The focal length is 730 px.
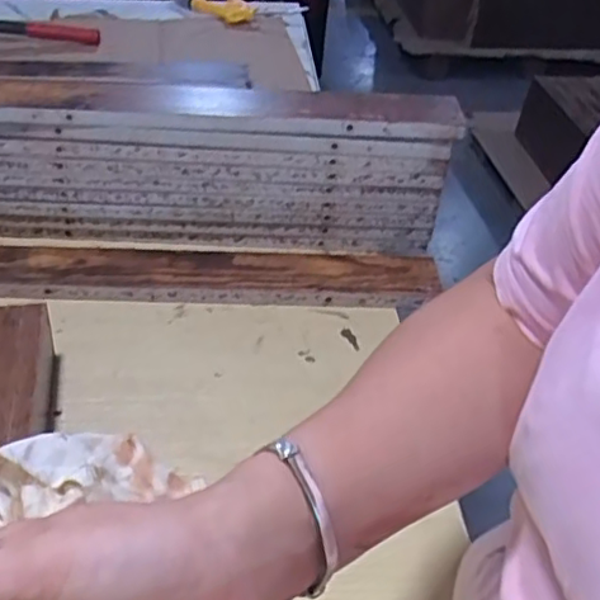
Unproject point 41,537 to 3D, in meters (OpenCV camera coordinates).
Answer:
(-0.083, 0.076, 0.234)

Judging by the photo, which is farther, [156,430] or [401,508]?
[156,430]

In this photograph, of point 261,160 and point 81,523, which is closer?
point 81,523

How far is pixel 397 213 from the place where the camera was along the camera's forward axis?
0.723 meters

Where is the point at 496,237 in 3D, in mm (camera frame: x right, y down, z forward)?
(668, -213, 2539)

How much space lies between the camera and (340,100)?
684 mm

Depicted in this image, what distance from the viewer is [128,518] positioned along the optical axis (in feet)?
0.813

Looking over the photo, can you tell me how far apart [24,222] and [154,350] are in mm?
217

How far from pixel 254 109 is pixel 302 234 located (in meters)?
0.134

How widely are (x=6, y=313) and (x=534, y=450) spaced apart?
1.349ft

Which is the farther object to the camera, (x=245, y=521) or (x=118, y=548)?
(x=245, y=521)

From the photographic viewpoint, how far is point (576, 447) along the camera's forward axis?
26.2 cm

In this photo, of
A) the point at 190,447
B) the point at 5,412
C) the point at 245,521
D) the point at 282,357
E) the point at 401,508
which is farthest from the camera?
the point at 282,357

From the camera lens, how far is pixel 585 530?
0.252m

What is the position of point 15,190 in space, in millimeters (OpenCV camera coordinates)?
(-276, -106, 694)

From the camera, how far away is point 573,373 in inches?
10.89

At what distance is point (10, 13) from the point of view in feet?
4.450

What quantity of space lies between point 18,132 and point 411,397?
0.499 meters

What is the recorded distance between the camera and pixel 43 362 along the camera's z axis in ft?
1.737

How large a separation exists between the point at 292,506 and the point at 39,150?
0.506 meters

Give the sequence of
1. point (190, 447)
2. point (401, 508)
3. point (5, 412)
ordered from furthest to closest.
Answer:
point (190, 447), point (5, 412), point (401, 508)

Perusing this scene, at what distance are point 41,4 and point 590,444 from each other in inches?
53.45

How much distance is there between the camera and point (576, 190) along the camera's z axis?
1.030 feet
